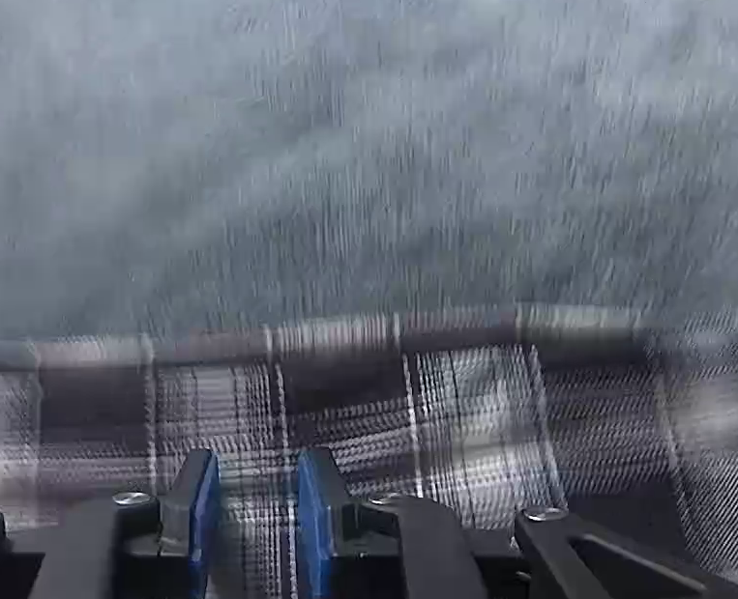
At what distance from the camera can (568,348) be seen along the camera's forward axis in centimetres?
16.2

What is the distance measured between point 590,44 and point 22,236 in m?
0.199

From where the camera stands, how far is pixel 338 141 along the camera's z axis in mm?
208

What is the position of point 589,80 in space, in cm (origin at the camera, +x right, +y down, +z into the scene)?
(7.5, -7.2, 22.4)

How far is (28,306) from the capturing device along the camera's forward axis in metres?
0.174

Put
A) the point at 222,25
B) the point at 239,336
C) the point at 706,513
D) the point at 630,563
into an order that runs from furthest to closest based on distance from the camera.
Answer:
the point at 222,25 → the point at 239,336 → the point at 706,513 → the point at 630,563

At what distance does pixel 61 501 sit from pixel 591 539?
110mm

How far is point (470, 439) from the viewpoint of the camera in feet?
0.491

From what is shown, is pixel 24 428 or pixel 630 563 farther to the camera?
pixel 24 428

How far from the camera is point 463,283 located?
175 millimetres

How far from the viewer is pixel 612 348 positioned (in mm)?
162

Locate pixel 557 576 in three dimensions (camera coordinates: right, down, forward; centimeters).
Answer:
(2.1, 2.9, 7.0)

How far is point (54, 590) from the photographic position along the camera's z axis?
0.065 metres

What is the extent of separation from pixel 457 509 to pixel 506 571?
2.23 inches

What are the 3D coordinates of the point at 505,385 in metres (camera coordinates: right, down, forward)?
(0.030, 0.019, 0.157)

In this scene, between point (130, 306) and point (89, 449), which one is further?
point (130, 306)

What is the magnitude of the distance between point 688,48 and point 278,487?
0.212 metres

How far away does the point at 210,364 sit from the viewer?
0.161 meters

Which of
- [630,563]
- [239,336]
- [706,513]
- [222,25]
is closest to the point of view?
[630,563]

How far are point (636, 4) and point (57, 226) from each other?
0.747ft

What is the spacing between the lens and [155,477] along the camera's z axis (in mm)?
143

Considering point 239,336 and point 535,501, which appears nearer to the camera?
point 535,501

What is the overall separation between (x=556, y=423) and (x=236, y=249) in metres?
0.091
